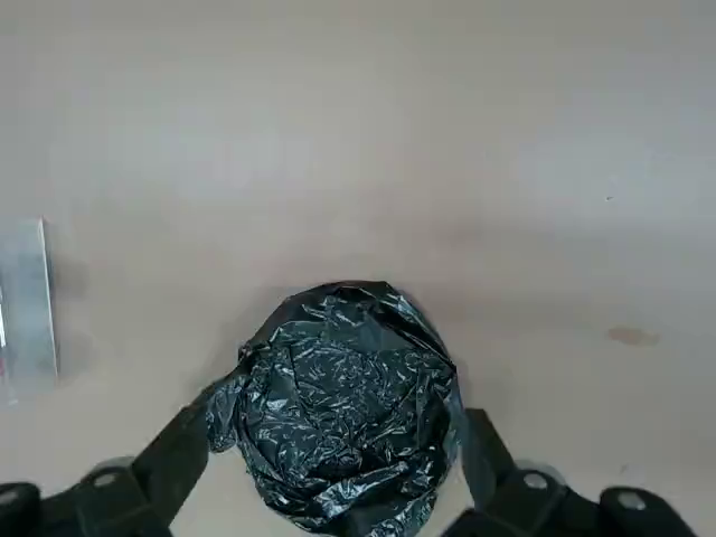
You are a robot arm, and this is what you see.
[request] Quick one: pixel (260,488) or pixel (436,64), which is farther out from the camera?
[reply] Pixel (260,488).
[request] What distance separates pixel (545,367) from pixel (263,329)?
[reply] About 15 inches.
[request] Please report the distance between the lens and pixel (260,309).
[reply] About 23 inches.
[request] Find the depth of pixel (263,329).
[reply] About 20 inches.
